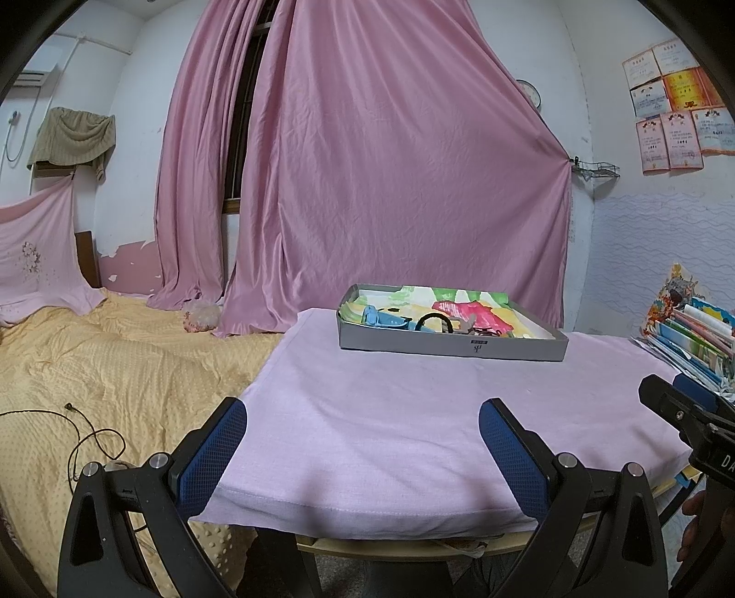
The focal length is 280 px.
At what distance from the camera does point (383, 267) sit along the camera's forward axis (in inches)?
46.00

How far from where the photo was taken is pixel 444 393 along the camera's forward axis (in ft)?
0.913

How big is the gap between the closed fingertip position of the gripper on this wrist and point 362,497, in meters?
0.083

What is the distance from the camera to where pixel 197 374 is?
0.716 m

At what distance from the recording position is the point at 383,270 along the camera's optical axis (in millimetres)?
1170

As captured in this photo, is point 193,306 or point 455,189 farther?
point 193,306

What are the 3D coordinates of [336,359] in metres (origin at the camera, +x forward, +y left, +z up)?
(0.334, 0.033, -0.046)

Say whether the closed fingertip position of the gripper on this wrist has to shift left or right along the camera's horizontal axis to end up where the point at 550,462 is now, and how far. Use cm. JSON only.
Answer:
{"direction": "right", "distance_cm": 5.5}

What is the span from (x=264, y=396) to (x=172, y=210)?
165.8 cm

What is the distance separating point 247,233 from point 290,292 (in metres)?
0.372

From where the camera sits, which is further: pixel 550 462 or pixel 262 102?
pixel 262 102

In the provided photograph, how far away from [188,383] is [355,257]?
0.795m

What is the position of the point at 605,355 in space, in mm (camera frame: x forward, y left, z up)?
(381, -450, -64)

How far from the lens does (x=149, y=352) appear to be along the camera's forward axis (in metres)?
0.778

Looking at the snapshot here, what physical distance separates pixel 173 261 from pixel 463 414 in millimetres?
1794

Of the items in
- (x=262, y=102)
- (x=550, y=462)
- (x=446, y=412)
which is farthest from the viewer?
(x=262, y=102)

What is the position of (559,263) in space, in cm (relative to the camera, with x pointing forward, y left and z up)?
(115.4, -97.9, 28.5)

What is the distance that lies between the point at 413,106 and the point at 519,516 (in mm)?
1411

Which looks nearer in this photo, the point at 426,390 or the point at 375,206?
the point at 426,390

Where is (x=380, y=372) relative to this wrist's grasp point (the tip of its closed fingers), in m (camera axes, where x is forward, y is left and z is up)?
(0.182, -0.018, -0.023)

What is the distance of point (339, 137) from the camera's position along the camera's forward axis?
3.405 ft

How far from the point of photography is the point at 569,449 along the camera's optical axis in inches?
7.33

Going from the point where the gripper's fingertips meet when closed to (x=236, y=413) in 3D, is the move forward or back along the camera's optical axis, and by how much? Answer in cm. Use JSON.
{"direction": "back", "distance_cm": 3.8}

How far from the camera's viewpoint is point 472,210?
111.4cm

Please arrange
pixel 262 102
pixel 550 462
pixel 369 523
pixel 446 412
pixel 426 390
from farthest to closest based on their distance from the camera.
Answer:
1. pixel 262 102
2. pixel 426 390
3. pixel 446 412
4. pixel 369 523
5. pixel 550 462

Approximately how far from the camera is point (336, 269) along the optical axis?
1.142 meters

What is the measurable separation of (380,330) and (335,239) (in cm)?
86.3
